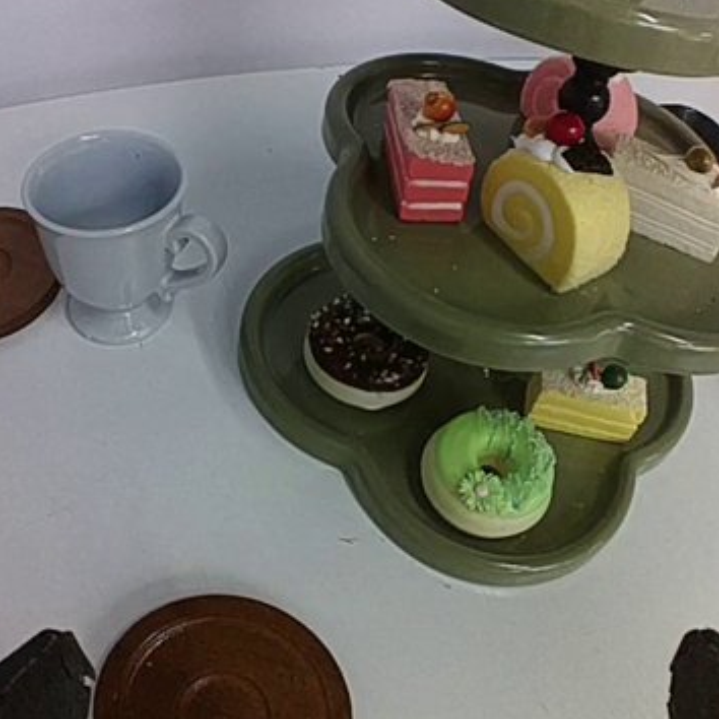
Does moving the white mug rightward, as the camera sees it, eat into the gap between it and the yellow roll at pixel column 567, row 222?
a: yes
b: no
-> a
If the camera were level and pointing due north, would the yellow roll be toward the east or west?
a: east
b: west
-> a
